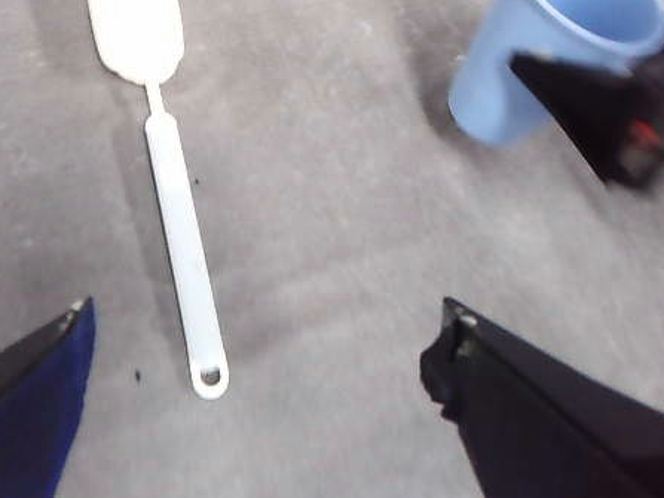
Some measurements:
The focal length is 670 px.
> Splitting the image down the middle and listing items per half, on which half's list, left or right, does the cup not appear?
left
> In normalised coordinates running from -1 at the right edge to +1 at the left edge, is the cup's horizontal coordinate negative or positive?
negative
